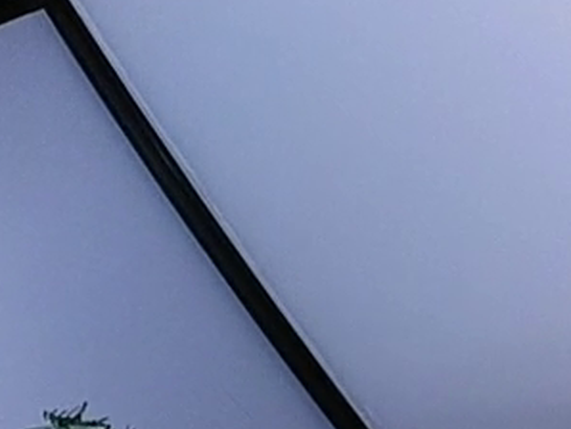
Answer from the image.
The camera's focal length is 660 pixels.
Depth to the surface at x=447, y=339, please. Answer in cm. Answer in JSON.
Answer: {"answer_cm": 76.0}
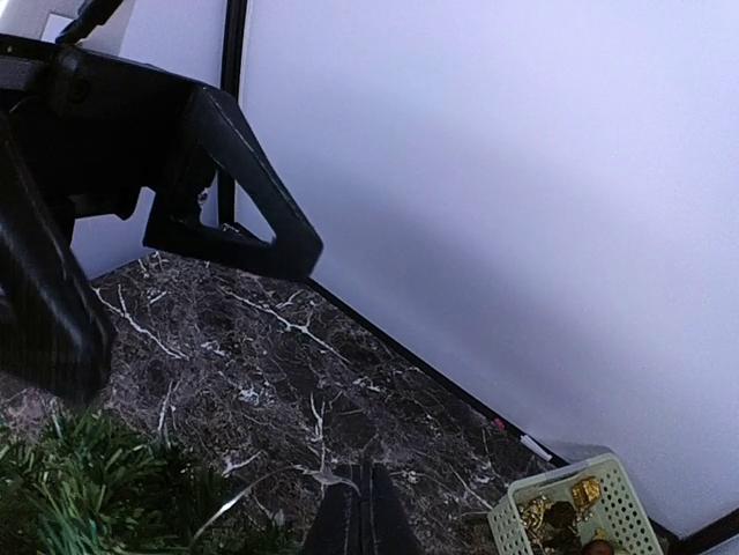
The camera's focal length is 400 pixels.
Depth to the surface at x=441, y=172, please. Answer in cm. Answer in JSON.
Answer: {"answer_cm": 52.6}
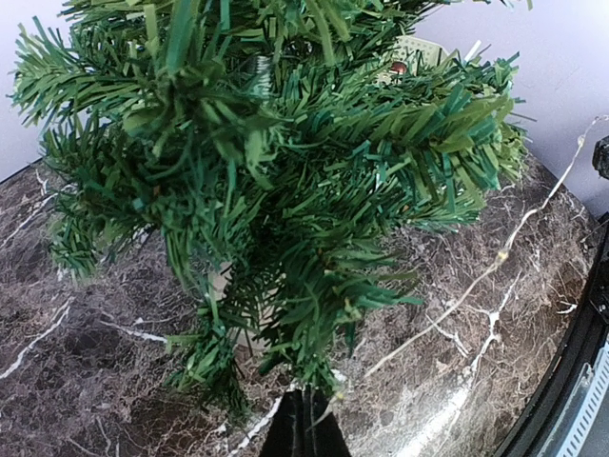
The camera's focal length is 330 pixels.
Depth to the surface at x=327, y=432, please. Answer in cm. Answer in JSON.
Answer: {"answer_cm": 6.6}
